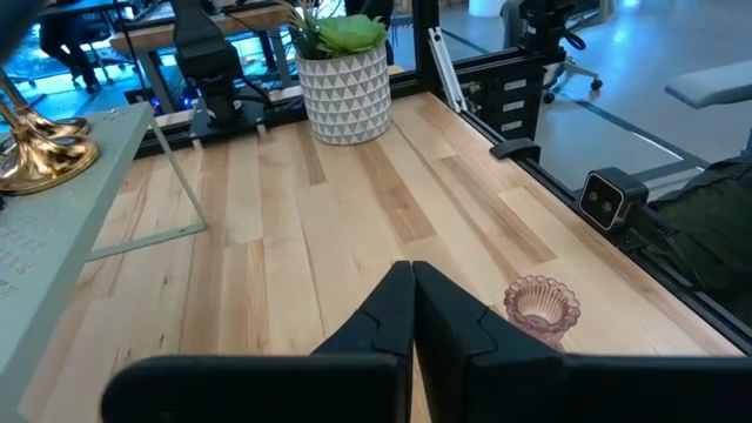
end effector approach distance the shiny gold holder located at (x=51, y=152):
168 millimetres
